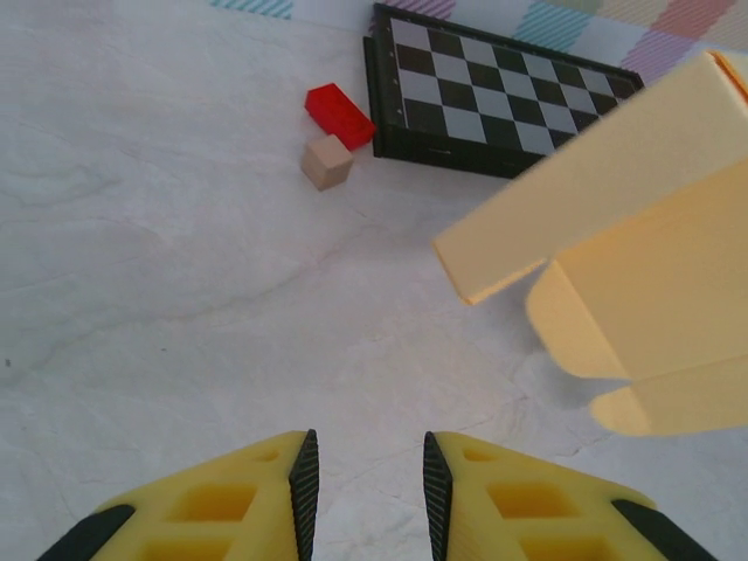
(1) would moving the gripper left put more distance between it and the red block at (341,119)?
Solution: No
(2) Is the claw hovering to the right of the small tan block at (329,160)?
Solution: Yes
